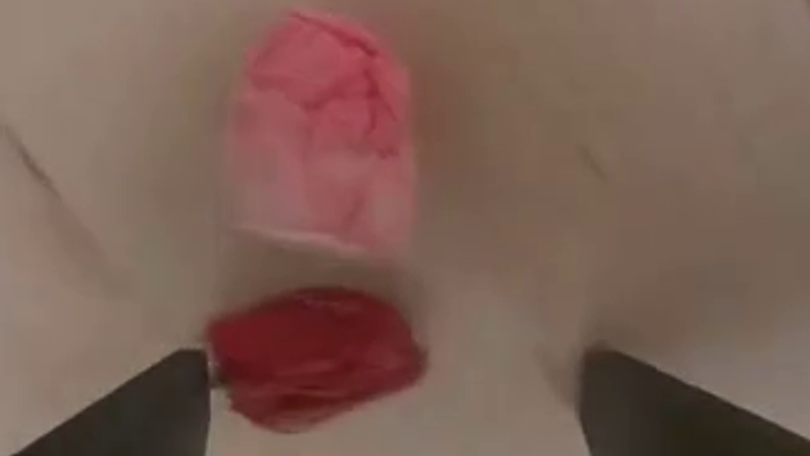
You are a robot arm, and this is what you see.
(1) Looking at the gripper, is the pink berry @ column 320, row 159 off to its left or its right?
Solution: Left
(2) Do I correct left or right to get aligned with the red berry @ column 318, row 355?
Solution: Left
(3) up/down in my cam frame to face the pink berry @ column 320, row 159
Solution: Up
